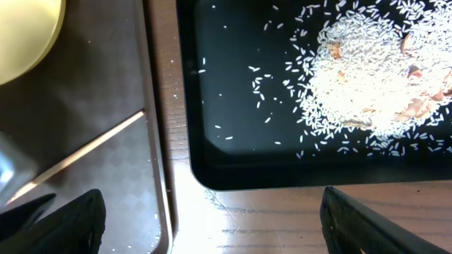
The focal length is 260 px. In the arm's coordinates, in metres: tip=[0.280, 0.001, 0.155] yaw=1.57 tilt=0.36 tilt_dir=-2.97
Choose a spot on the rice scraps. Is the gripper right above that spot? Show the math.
Rice scraps: at (362, 69)
Going straight down, the gripper lands at: (219, 139)
Gap right in the image ≈ 0.133 m
Gap up in the image ≈ 0.068 m
Image right, in the arm's axes = (cos(yaw), sin(yaw)) = (cos(1.57), sin(1.57)) = (0.001, 1.000)
Image up, in the arm's axes = (-sin(yaw), cos(yaw)) = (-1.000, 0.001)
Move = gap right × image right + gap up × image up = 0.133 × (0.001, 1.000) + 0.068 × (-1.000, 0.001) = (-0.068, 0.133) m
Target = tip + move = (0.280, 0.001) + (-0.068, 0.133) = (0.212, 0.134) m
Distance to move = √((-0.068)² + 0.133²) = 0.149 m
Lined up (within 0.02 m)? 0.149 ≥ 0.02, so no
